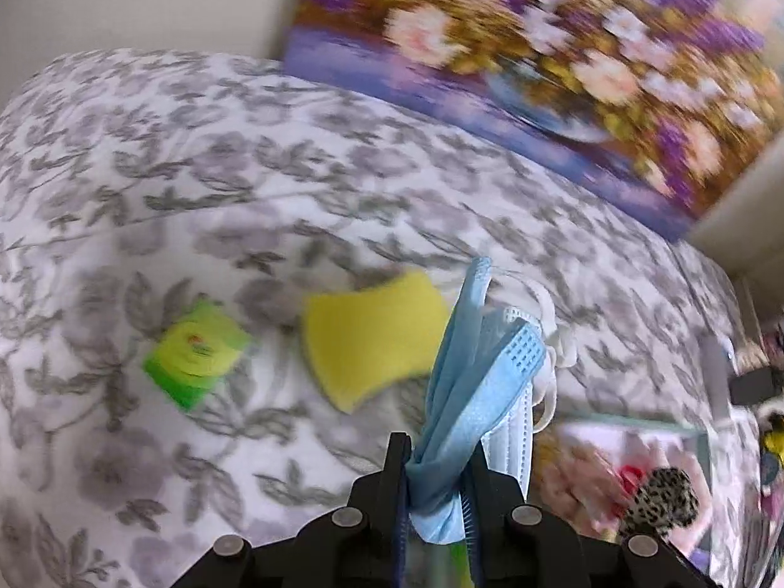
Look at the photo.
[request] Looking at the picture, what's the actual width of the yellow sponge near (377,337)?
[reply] 6 centimeters
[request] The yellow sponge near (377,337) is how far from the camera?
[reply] 24 centimeters
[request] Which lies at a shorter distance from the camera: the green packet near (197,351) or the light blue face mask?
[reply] the light blue face mask
